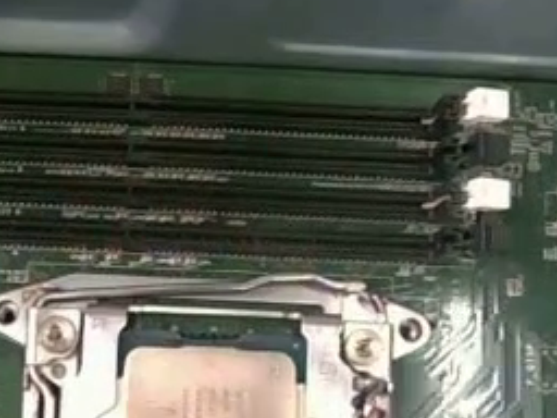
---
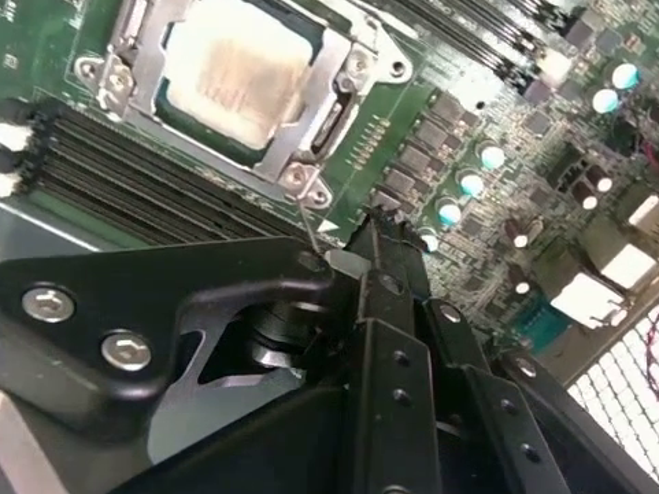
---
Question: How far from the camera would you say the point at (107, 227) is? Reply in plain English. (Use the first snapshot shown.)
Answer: I'd estimate 0.197 metres.

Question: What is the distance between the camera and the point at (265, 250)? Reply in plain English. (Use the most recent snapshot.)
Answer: Close to 0.107 metres.

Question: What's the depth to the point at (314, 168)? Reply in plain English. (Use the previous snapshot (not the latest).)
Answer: Estimated at 0.209 metres.

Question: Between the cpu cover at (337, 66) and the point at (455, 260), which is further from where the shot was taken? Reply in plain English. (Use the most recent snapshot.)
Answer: Looks like the point at (455, 260).

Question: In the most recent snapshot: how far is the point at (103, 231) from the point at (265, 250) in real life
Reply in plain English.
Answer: Straight line: 0.145 metres.

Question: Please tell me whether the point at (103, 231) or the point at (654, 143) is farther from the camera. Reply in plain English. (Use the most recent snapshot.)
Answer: That would be the point at (103, 231).

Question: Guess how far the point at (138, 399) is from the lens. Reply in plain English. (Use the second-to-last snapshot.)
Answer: Depth: 0.185 metres.

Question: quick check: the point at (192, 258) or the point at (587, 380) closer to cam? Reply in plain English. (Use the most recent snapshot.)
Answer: The point at (192, 258), it seems.

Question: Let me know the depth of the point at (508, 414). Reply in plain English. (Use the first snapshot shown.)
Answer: Approximately 0.207 metres.

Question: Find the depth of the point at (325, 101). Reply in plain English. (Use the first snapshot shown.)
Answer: Roughly 0.216 metres from the viewpoint.

